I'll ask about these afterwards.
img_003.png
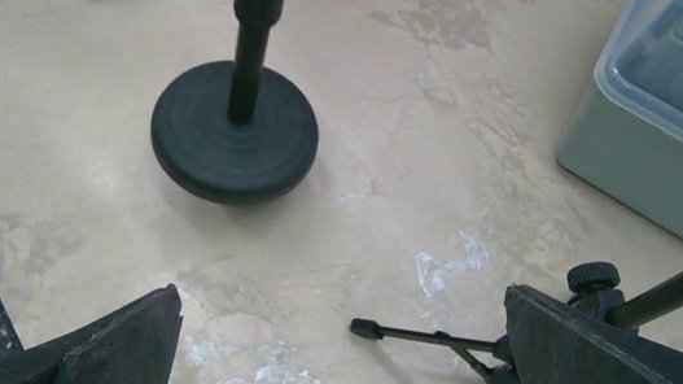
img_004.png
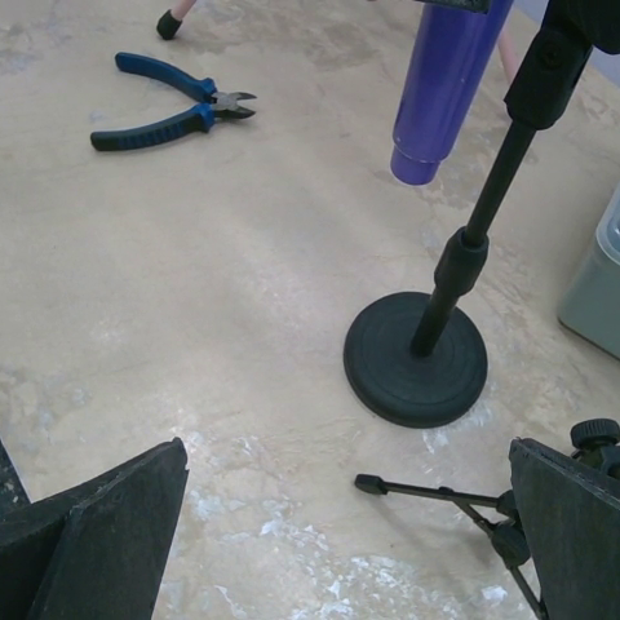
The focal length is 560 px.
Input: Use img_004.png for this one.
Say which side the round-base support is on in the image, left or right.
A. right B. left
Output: A.
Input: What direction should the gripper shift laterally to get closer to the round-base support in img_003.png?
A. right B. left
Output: B.
